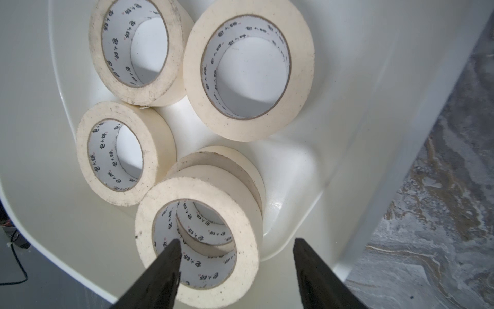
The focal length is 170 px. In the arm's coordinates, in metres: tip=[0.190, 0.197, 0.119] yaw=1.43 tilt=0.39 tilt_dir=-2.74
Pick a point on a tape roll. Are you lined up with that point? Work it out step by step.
Tape roll: pixel (192, 188)
Where the gripper would land: (253, 207)
Error right in the picture ≈ -0.049 m
Error up in the picture ≈ 0.016 m
Picture right, in the arm's axes = (cos(yaw), sin(yaw)) = (cos(1.43), sin(1.43)) = (0.140, 0.990)
Picture up, in the arm's axes = (-sin(yaw), cos(yaw)) = (-0.990, 0.140)
Move = error right · picture right + error up · picture up = -0.049 · (0.140, 0.990) + 0.016 · (-0.990, 0.140) = (-0.023, -0.046) m
Target = tip + move = (0.190, 0.197) + (-0.023, -0.046) = (0.167, 0.151) m
Distance to move = √((-0.023)² + (-0.046)²) = 0.051 m
Lined up (within 0.02 m)? 0.051 ≥ 0.02, so no
